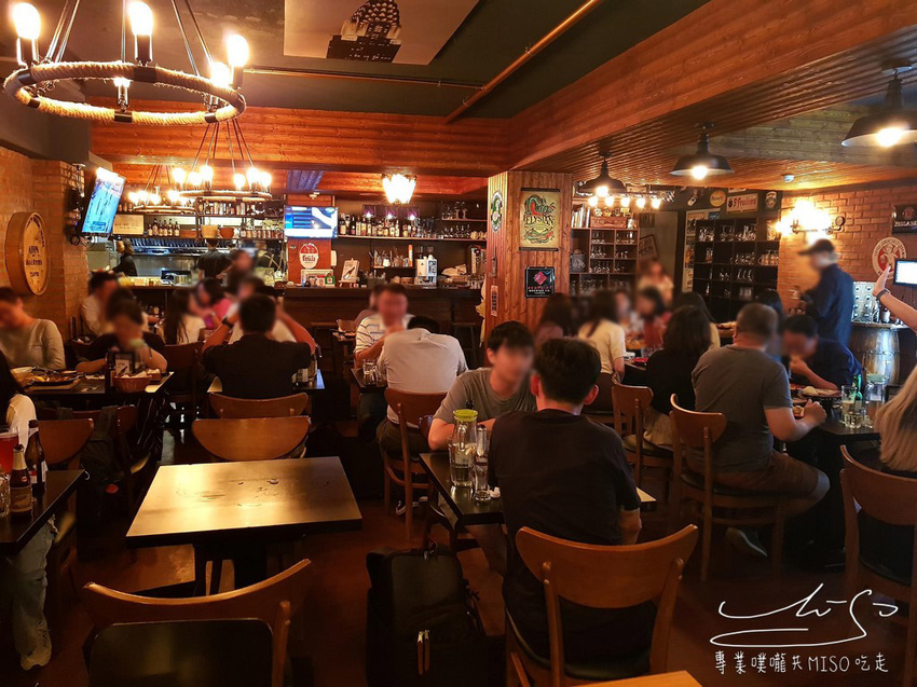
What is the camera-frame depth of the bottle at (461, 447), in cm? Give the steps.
Edge pixels: (465, 408), (458, 487)
Real size parallel to the image plane ~ 27.5 cm
Apparent size = sqrt((465 - 458)**2 + (487 - 408)**2) = 79 px
Focal length ~ 690 px
Distance = focal length * real size / apparent size = 690 * 27.5 / 79 = 240.2 cm
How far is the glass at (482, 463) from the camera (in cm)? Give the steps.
Edge pixels: (479, 425), (482, 502)
Real size parallel to the image plane ~ 24.6 cm
Apparent size = sqrt((482 - 479)**2 + (502 - 425)**2) = 77 px
Distance = focal length * real size / apparent size = 690 * 24.6 / 77 = 220.4 cm
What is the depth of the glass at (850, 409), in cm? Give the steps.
Edge pixels: (854, 384), (854, 428)
Real size parallel to the image plane ~ 19.6 cm
Apparent size = 428 - 384 = 44 px
Distance = focal length * real size / apparent size = 690 * 19.6 / 44 = 307.4 cm
